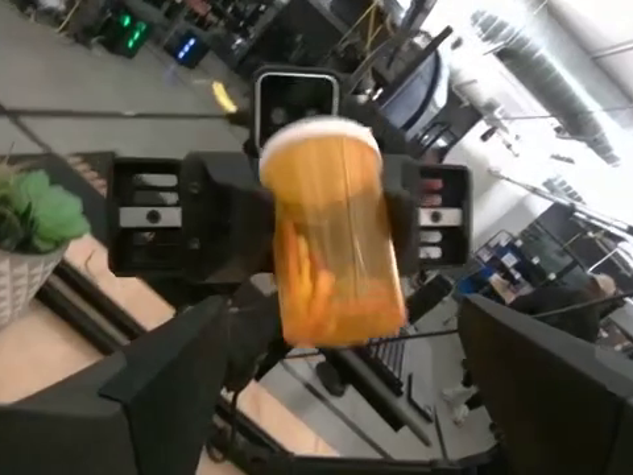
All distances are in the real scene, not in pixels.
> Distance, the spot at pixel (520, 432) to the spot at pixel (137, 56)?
5.41 m
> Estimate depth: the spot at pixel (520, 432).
0.08 m
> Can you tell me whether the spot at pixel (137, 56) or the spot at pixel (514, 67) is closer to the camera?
the spot at pixel (514, 67)
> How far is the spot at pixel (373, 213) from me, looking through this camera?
0.13 m
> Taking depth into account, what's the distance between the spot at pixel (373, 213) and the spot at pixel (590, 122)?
4.39 m
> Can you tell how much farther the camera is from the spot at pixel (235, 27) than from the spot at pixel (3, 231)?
4.46 m
